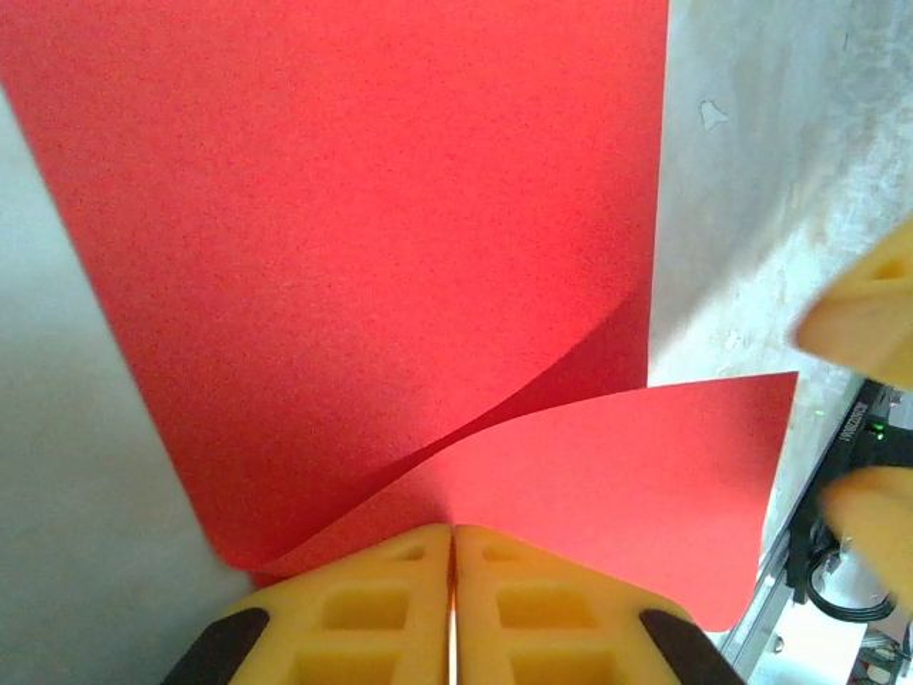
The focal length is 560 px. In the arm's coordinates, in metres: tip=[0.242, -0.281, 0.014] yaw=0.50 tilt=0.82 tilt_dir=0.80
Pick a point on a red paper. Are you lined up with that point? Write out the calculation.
Red paper: at (350, 217)
Where the gripper would land, going straight down: (441, 546)
Offset right in the image ≈ -0.017 m
Offset up in the image ≈ 0.054 m
Image right, in the arm's axes = (cos(yaw), sin(yaw)) = (cos(0.50), sin(0.50)) = (0.878, 0.479)
Image up, in the arm's axes = (-sin(yaw), cos(yaw)) = (-0.479, 0.878)
Move = offset right × image right + offset up × image up = -0.017 × (0.878, 0.479) + 0.054 × (-0.479, 0.878) = (-0.041, 0.039) m
New position = tip + move = (0.242, -0.281) + (-0.041, 0.039) = (0.201, -0.242) m
Length of the move = √((-0.041)² + 0.039²) = 0.057 m
Lined up (within 0.02 m)? 0.057 ≥ 0.02, so no
